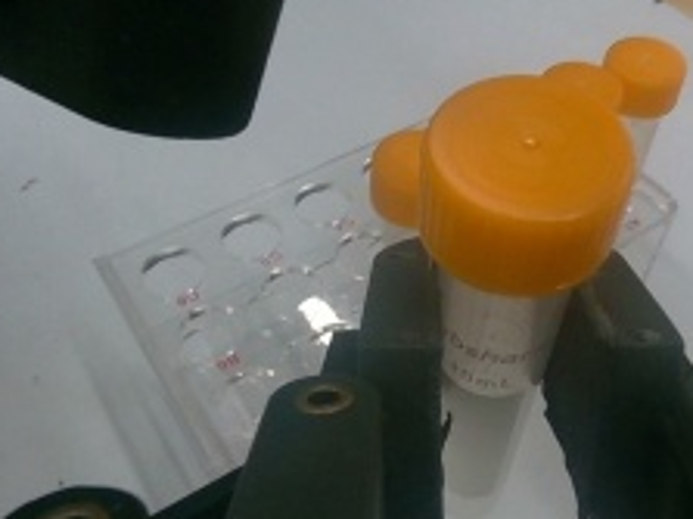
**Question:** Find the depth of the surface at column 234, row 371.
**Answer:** The range from the camera to the surface at column 234, row 371 is 17.7 centimeters.

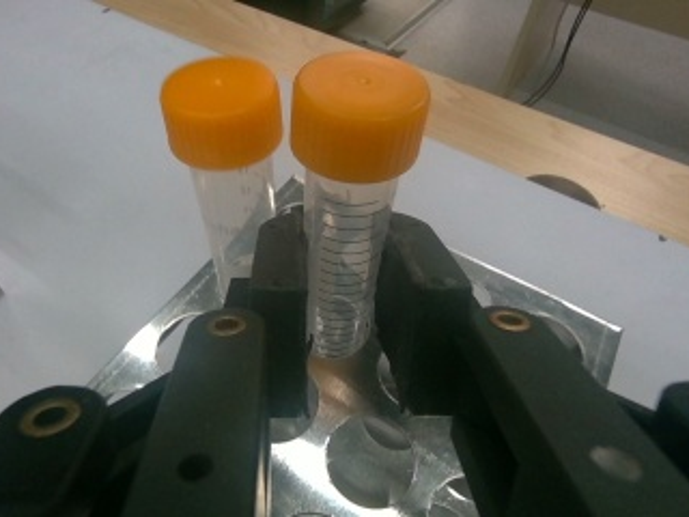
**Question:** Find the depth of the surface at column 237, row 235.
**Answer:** The range from the camera to the surface at column 237, row 235 is 8.8 centimeters.

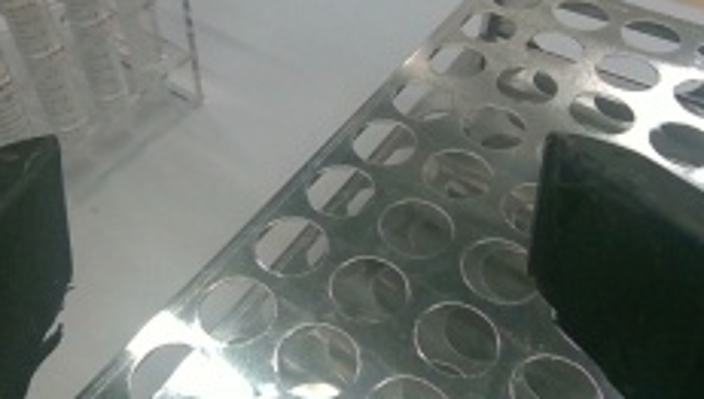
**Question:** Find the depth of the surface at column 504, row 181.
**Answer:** The range from the camera to the surface at column 504, row 181 is 19.2 centimeters.

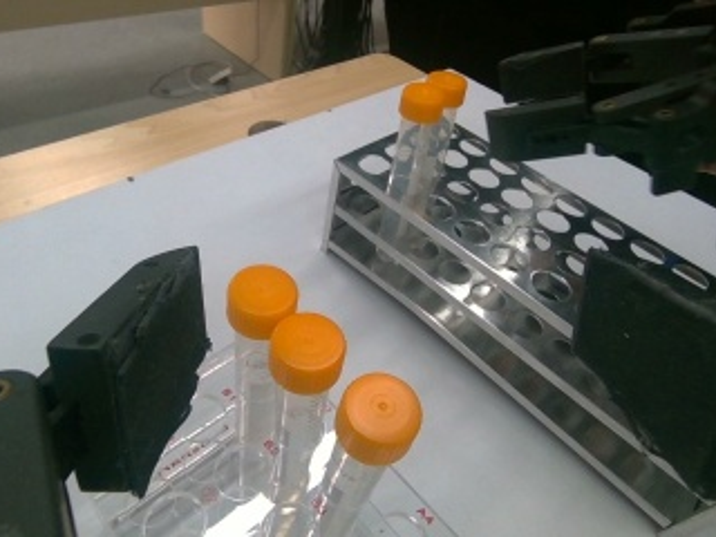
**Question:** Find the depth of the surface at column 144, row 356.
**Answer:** The range from the camera to the surface at column 144, row 356 is 7.4 centimeters.

